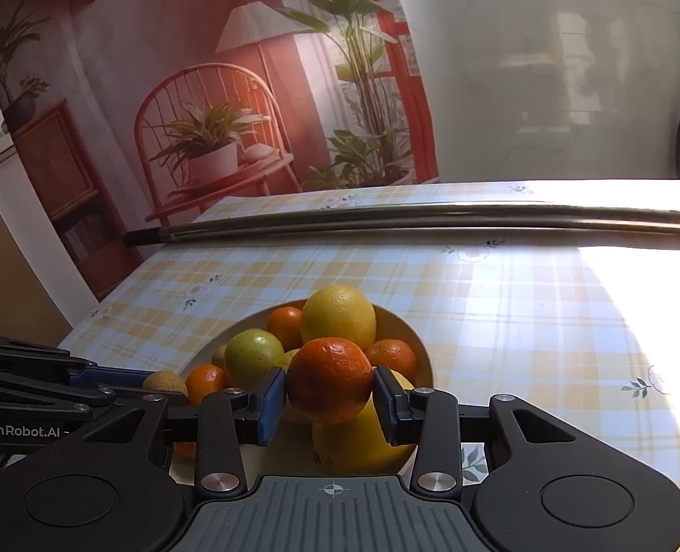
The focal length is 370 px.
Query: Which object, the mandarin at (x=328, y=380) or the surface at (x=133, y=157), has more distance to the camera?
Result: The surface at (x=133, y=157).
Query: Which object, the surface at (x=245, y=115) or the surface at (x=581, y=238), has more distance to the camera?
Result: The surface at (x=245, y=115).
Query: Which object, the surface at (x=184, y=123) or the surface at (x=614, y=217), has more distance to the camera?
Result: The surface at (x=184, y=123).
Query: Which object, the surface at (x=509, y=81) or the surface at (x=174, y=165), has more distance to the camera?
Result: The surface at (x=509, y=81).
